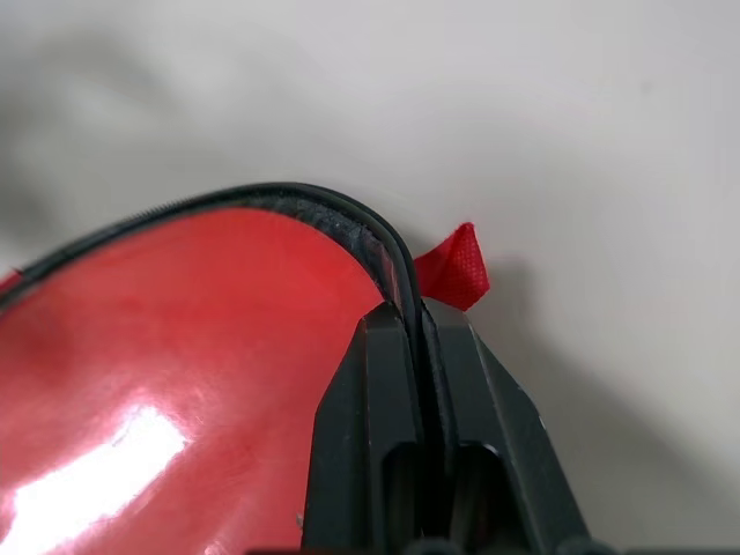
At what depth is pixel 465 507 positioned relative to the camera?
65mm

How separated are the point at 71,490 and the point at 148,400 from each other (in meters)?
0.04

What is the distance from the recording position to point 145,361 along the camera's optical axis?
0.13 metres

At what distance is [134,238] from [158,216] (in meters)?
0.01

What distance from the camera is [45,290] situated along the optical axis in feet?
0.55

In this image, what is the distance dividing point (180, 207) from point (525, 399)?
13.1cm

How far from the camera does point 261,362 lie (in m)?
0.12

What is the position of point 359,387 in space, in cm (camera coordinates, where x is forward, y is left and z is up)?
(6.8, 0.1, -1.6)

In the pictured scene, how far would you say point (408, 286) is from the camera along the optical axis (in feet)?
0.30

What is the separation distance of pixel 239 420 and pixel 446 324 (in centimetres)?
6.6

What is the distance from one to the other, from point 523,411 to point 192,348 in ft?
0.31

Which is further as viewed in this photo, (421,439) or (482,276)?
(482,276)

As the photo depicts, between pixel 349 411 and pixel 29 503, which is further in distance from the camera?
pixel 29 503

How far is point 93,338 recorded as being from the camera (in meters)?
0.15

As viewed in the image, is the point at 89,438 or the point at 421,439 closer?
the point at 421,439

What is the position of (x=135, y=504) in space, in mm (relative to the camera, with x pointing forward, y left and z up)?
(120, 60, -60)

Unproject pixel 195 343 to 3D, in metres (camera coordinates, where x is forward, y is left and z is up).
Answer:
(0.128, 0.047, -0.019)

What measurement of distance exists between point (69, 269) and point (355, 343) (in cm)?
14.3

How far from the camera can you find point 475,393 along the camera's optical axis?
66mm

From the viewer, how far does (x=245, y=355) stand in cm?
12.0

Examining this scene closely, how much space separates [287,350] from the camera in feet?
0.38
